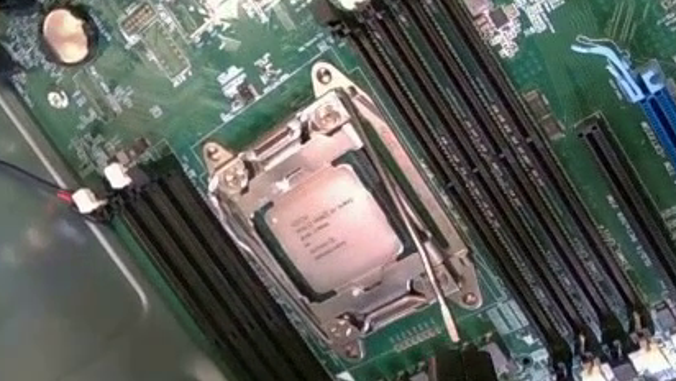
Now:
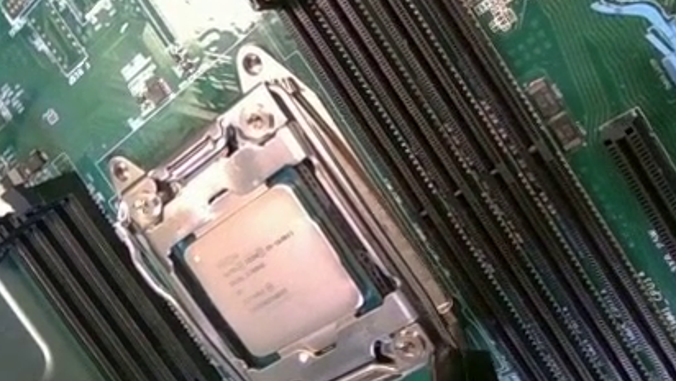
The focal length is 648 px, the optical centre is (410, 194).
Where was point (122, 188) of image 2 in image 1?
[214, 166]
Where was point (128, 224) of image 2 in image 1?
[216, 194]
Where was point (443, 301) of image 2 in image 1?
[461, 248]
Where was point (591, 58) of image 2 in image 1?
[569, 77]
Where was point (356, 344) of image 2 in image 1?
[396, 280]
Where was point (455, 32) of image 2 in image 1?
[476, 57]
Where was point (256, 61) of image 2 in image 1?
[326, 73]
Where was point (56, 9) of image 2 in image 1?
[167, 30]
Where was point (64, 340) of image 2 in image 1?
[157, 286]
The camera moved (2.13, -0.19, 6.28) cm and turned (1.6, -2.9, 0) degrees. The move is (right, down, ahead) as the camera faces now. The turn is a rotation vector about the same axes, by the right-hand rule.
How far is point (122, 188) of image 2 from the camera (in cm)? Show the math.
In image 1: (214, 166)
Lens distortion: small
With the camera's turn undone = (214, 166) rotated by (-1.6, 2.9, 0) degrees = (249, 184)
Parallax in x = 249 − 122 = 127 px
Pixels from centre = 249 − 410 = -161 px
Depth = (focal length × move right − pixels from centre × move ahead) / parallax = (648 × 2.13 − (-161) × 6.28) / 127 = (1380.24 − (-1011.08)) / 127 = 2391.32 / 127 = 18.8 cm
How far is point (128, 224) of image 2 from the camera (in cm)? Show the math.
In image 1: (216, 194)
Lens distortion: small
With the camera's turn undone = (216, 194) rotated by (-1.6, 2.9, 0) degrees = (251, 212)
Parallax in x = 251 − 128 = 123 px
Pixels from centre = 251 − 410 = -159 px
Depth = (focal length × move right − pixels from centre × move ahead) / parallax = (648 × 2.13 − (-159) × 6.28) / 123 = (1380.24 − (-998.52)) / 123 = 2378.76 / 123 = 19.3 cm
